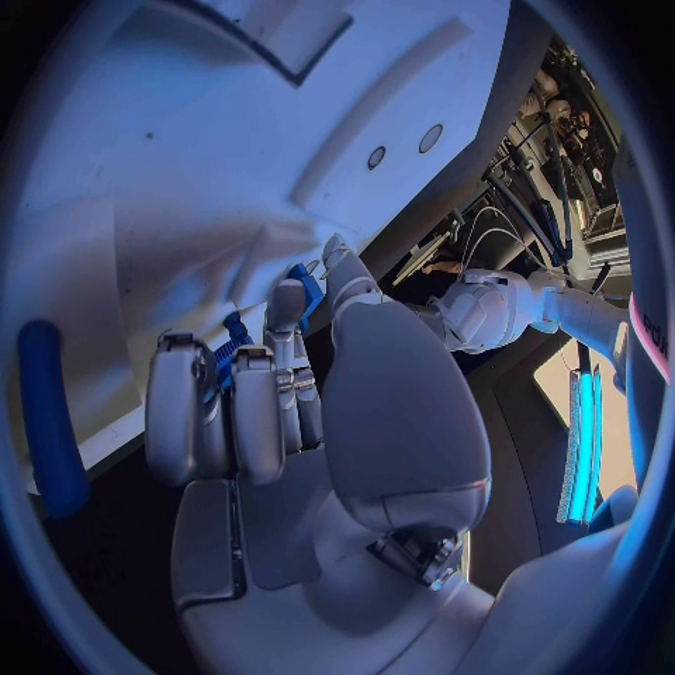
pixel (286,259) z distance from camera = 4.5 inches
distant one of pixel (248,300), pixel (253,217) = Pixel (248,300)
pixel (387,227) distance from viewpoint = 8.7 inches
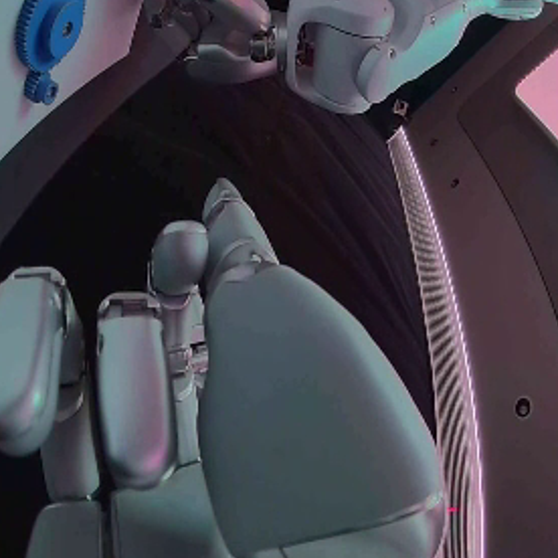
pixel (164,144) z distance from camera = 28.6 inches
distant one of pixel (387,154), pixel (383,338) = Pixel (387,154)
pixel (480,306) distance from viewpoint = 55.1 inches
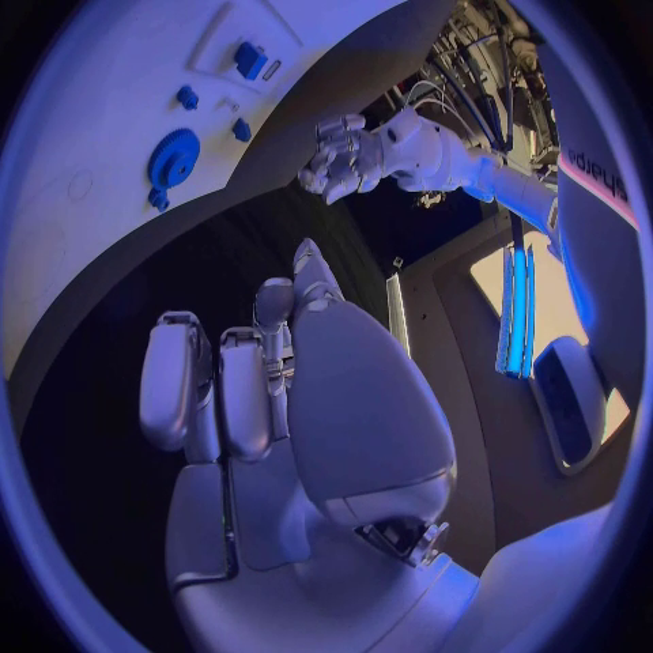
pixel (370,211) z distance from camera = 101.4 inches
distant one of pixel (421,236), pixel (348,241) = Pixel (421,236)
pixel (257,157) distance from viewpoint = 11.4 inches
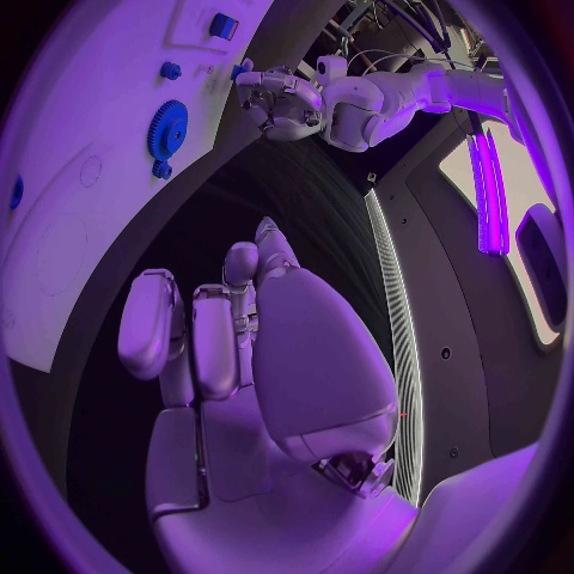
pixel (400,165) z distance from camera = 79.6 inches
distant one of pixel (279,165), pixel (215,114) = Pixel (279,165)
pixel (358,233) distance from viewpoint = 64.5 inches
